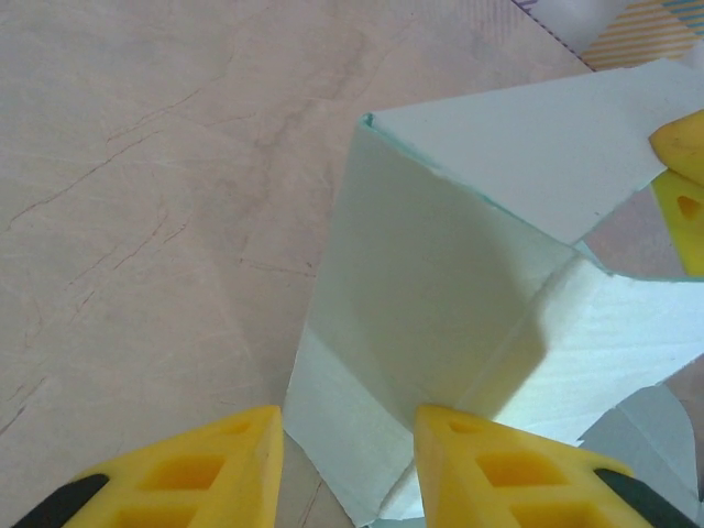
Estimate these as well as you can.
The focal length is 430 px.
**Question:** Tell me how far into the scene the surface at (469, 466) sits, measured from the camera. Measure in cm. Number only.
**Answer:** 6.5

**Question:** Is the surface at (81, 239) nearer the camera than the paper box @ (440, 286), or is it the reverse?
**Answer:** paper box @ (440, 286)

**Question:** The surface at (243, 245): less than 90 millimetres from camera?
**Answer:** No.

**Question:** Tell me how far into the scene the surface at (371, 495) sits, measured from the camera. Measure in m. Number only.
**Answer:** 0.115

